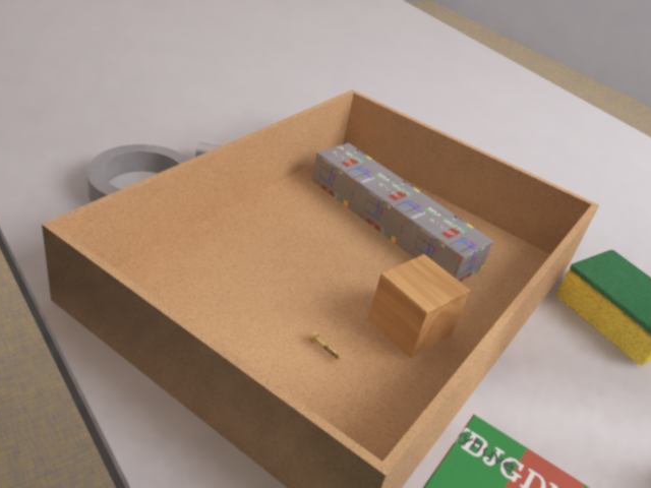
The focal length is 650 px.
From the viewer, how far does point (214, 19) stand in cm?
105.8

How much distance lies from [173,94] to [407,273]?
45.3 centimetres

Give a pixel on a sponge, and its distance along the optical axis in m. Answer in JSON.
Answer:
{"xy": [627, 306], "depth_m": 0.567}

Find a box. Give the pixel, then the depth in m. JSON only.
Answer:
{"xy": [401, 210], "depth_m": 0.628}

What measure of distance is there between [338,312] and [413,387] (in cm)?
9.4

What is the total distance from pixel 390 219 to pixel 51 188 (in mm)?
330

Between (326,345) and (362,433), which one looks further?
(326,345)

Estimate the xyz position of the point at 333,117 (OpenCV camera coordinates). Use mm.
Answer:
(9, -143, 731)

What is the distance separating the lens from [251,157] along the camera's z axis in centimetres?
63.7

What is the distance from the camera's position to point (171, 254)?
0.578m

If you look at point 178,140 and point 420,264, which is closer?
point 420,264

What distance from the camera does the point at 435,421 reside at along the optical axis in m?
0.413

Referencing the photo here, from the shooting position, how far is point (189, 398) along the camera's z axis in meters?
0.447

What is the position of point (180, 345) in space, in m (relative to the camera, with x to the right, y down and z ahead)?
(-0.095, 0.066, 0.425)

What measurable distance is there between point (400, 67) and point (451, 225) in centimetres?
48.6

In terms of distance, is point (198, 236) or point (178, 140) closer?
point (198, 236)

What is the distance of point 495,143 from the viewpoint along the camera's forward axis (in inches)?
34.31

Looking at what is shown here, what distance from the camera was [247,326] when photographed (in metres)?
0.523

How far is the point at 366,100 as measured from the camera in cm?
73.6

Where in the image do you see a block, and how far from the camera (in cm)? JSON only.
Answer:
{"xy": [417, 304], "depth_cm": 50.0}
